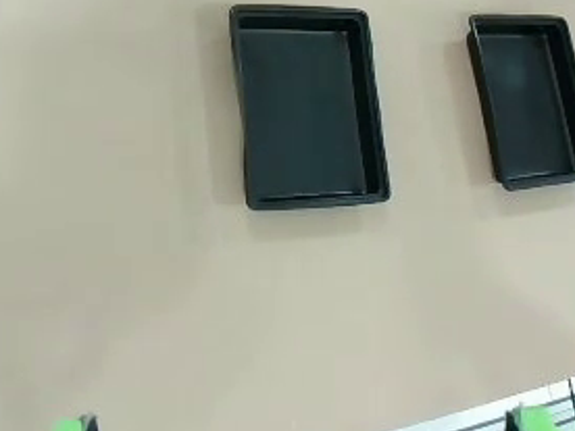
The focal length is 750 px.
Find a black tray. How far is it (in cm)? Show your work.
Location: (313, 155)
Endpoints: (242, 110), (376, 98)
Span in pixels = √((376 − 242)² + (110 − 98)²) = 135 px
Real span ≈ 12.9 cm
Depth = focal length × real span / span in pixels = 750 × 12.9 / 135 = 71.7 cm
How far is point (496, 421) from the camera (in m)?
0.89
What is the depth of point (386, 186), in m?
0.70
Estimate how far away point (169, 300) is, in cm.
63.5
